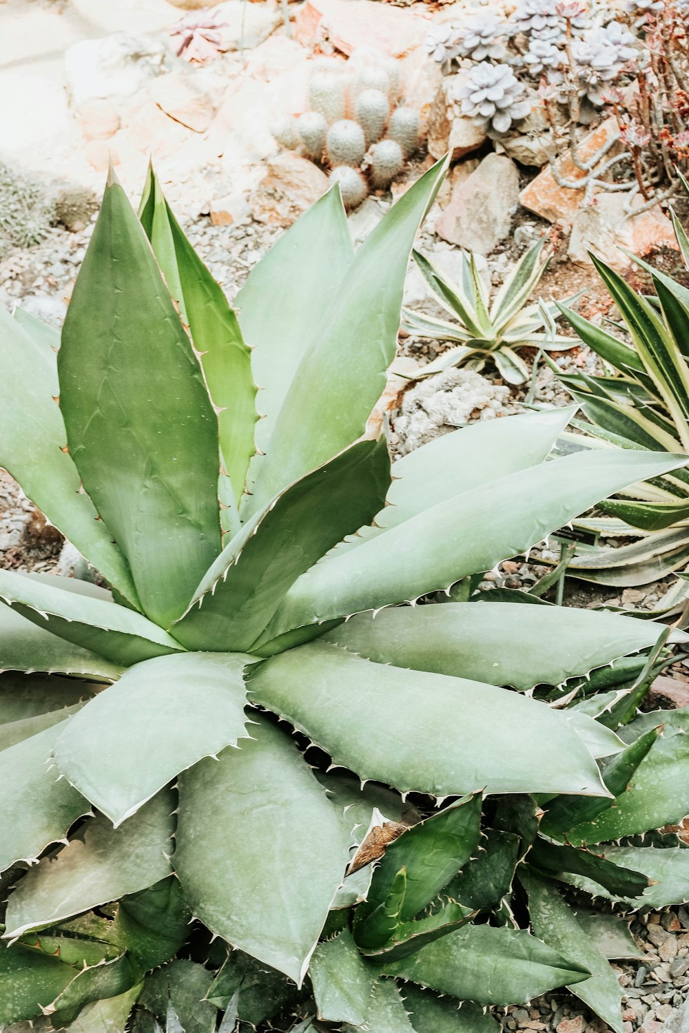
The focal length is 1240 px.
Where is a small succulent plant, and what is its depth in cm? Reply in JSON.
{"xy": [492, 96], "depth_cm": 215.4}
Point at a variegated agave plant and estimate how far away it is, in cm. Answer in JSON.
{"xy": [488, 317], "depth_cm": 193.5}
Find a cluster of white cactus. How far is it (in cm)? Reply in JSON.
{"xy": [354, 122], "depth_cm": 248.9}
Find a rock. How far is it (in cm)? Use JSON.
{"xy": [566, 169], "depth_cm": 212.2}
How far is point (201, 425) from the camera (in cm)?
122.9
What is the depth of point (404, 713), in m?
1.202
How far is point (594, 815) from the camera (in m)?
1.256
